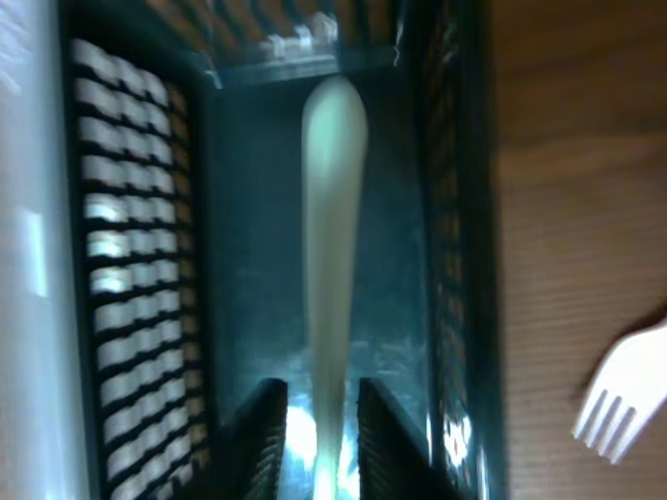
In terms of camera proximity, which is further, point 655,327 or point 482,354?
point 655,327

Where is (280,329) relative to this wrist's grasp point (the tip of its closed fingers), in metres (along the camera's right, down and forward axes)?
(-0.021, 0.002, 0.110)

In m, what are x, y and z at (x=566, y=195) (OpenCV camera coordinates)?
(0.097, -0.023, 0.189)

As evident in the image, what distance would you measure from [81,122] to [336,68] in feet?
0.346

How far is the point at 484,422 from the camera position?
116 millimetres

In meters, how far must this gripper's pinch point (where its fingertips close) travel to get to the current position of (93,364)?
0.088

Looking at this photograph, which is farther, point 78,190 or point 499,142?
point 499,142

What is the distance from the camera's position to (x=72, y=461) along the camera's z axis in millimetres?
134

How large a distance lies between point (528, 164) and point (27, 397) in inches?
10.74

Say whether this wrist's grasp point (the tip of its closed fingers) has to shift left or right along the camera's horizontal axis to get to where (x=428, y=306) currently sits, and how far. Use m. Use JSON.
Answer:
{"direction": "right", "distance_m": 0.043}

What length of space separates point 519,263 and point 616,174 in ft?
0.171

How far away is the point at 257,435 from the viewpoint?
0.073m

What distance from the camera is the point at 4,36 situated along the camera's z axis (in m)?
0.196

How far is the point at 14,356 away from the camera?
233 millimetres

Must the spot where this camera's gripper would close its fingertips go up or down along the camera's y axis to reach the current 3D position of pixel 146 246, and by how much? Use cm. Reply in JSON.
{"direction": "up", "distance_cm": 3.6}

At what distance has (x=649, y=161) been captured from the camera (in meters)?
0.184

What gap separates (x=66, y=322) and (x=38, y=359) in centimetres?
12.7

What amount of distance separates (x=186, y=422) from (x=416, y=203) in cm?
13.5

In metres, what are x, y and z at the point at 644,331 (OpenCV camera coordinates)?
(0.126, 0.033, 0.185)

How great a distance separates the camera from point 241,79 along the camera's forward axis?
201 millimetres

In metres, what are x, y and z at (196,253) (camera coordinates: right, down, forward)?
(-0.063, 0.002, 0.205)

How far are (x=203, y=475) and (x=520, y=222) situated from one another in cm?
16.9

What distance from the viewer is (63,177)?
134 mm

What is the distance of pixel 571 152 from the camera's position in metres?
0.188

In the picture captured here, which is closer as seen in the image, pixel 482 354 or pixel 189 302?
pixel 482 354
